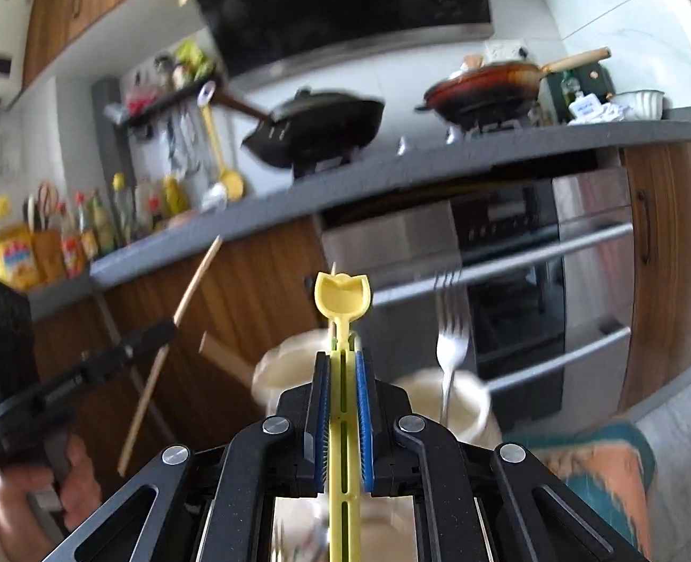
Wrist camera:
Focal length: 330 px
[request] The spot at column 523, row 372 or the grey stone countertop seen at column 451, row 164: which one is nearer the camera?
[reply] the grey stone countertop seen at column 451, row 164
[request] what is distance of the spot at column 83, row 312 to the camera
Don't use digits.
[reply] nineteen inches
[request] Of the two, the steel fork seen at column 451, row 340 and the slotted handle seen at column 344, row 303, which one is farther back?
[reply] the steel fork
